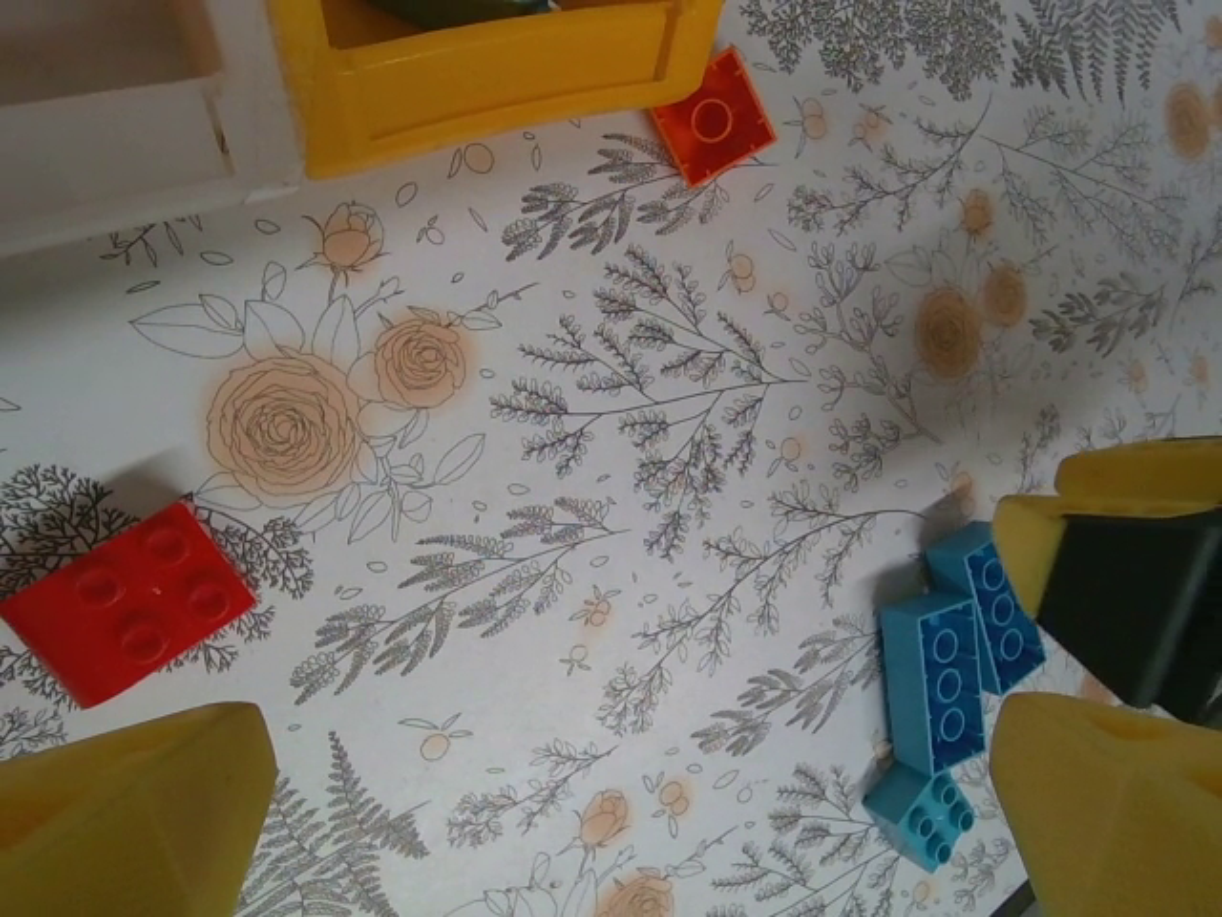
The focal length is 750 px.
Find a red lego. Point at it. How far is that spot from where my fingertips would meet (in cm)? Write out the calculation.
Where the fingertips would meet: at (631, 732), depth ≈ 9.4 cm
Red lego: at (128, 606), depth ≈ 17.2 cm
Ahead = object depth - fingertip depth = 17.2 - 9.4 = 7.8 cm
Right of the fingertips ≈ -11.6 cm
Down from the fingertips ≈ 0.0 cm
Distance = sqrt(ahead^2 + right^2 + down^2) = sqrt(7.8^2 + (-11.6)^2 + 0.0^2) = 14.0 cm
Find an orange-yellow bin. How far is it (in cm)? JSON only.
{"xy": [388, 90], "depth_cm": 17.2}
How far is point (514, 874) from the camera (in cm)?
23.5
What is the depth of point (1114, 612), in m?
0.207
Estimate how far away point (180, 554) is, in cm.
17.5
